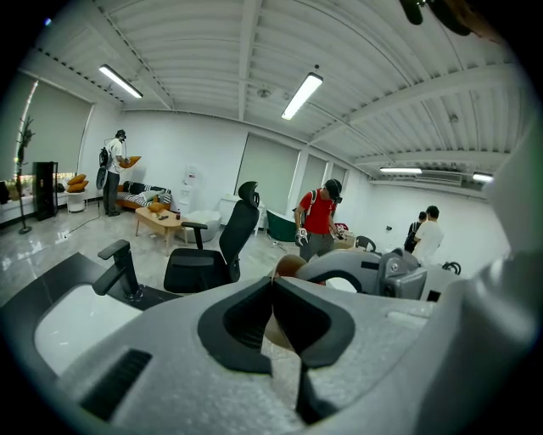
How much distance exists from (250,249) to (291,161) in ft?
8.76

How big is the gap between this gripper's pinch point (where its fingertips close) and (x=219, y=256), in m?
1.22

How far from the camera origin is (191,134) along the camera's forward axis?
2.64m

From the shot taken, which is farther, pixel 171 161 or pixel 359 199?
pixel 359 199

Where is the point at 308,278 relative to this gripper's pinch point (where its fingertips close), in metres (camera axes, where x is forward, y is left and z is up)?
(0.020, -0.033, -0.019)

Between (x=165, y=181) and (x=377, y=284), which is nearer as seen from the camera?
(x=377, y=284)

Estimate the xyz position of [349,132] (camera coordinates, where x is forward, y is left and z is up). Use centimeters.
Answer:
(235.0, -176.9, 183.7)

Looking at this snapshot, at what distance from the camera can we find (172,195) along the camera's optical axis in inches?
109.97

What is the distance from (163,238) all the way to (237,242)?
1.90m

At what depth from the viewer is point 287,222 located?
2990 millimetres

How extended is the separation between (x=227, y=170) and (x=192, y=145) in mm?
1138

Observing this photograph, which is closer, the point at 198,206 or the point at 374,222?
the point at 198,206

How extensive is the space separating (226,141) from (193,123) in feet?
3.33

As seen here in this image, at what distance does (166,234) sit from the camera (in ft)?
4.58

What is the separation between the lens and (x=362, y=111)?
149.3 centimetres

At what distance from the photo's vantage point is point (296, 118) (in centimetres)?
250.7

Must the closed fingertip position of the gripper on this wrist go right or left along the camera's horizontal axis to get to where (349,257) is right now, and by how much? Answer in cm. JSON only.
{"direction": "right", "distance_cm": 6.9}

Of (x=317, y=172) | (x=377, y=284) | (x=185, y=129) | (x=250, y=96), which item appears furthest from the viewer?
(x=317, y=172)

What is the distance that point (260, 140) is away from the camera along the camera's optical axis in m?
3.21

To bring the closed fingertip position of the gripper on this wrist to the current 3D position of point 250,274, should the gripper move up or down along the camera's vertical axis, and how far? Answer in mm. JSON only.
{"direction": "down", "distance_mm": 805}

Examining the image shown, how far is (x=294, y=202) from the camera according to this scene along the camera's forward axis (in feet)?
12.11

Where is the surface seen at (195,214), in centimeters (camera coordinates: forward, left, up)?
(231.4, 150.2, -2.5)

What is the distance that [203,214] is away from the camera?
2.37 m

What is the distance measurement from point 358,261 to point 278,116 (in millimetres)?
3395

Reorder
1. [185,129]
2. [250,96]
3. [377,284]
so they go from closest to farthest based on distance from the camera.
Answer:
[377,284]
[250,96]
[185,129]

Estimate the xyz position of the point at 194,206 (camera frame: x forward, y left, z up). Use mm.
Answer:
(2998, 1972, 163)

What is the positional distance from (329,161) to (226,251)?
157.91 inches
